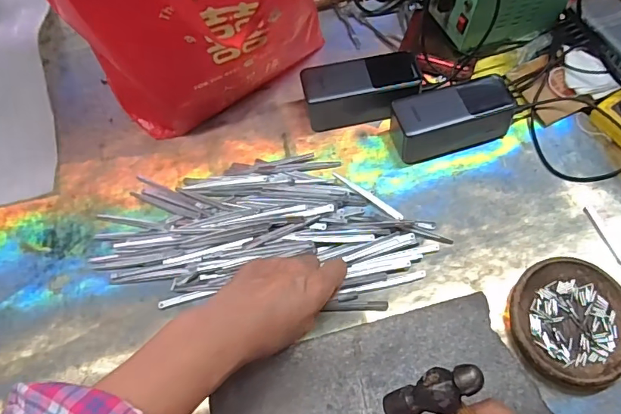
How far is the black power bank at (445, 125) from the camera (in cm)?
51.4
